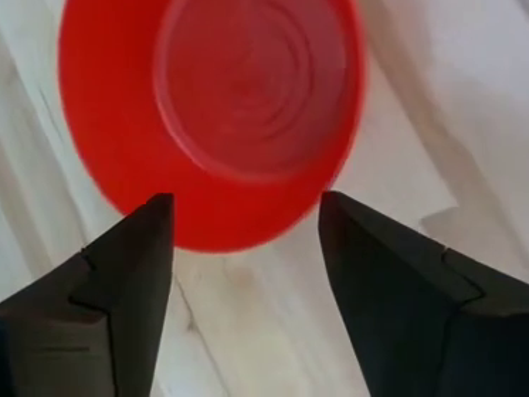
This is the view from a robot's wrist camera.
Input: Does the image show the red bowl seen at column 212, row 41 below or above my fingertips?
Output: The red bowl seen at column 212, row 41 appears above the fingertips in the image.
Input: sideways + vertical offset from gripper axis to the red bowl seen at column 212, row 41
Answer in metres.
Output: You'd move 0.012 metres to the left and 0.027 metres up.
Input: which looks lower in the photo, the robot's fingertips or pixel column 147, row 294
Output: Pixel column 147, row 294 is lower in the photo.
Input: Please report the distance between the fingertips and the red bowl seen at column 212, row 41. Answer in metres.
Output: 0.102 metres from the fingertips.
